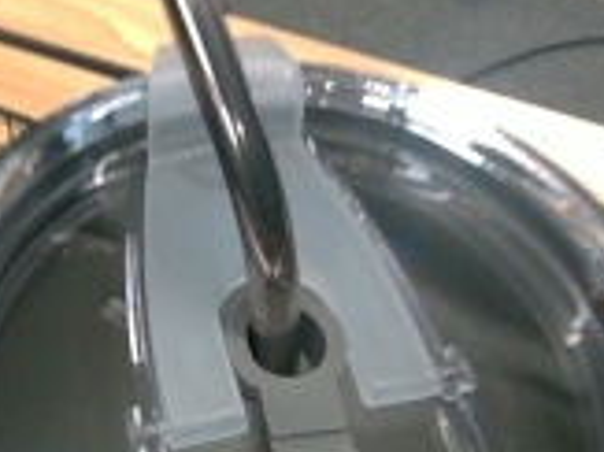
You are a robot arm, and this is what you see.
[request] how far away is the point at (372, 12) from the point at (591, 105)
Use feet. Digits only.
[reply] 1.3
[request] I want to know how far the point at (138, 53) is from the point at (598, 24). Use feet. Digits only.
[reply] 4.5
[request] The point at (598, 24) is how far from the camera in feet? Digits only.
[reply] 5.0
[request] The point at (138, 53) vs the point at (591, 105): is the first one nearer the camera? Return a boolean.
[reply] True
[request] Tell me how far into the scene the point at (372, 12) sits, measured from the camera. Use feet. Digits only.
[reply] 4.8
